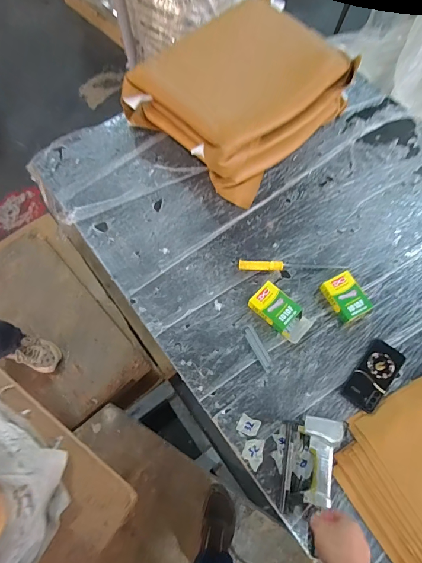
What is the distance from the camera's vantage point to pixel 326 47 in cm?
92.5

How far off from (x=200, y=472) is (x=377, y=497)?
612 millimetres

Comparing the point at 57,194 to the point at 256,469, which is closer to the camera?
the point at 256,469

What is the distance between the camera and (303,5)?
2044 millimetres

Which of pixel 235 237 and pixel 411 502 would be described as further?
pixel 235 237

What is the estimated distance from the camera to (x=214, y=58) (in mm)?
972

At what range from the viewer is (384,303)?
88.5cm

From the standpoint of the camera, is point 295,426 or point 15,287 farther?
point 15,287

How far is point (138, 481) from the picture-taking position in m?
1.177

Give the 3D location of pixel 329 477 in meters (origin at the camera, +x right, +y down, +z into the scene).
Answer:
(0.245, 0.403, 0.721)

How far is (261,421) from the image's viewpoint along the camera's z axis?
2.599 ft

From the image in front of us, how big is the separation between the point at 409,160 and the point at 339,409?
0.750 metres

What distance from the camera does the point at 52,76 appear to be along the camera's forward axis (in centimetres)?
214.7

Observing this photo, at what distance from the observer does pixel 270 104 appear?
38.61 inches

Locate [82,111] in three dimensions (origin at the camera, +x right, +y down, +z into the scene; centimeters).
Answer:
(-79.4, -105.4, 218.6)

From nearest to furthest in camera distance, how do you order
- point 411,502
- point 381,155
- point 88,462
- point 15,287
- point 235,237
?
point 88,462
point 411,502
point 235,237
point 381,155
point 15,287

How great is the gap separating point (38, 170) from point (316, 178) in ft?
2.689

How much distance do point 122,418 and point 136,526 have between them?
341 millimetres

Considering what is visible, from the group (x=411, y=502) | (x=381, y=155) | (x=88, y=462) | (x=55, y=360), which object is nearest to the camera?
(x=88, y=462)

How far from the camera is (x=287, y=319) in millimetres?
836

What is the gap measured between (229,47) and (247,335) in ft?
2.545

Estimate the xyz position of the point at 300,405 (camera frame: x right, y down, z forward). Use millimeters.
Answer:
(206, 284, 806)

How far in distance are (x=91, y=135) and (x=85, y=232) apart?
1.108 feet
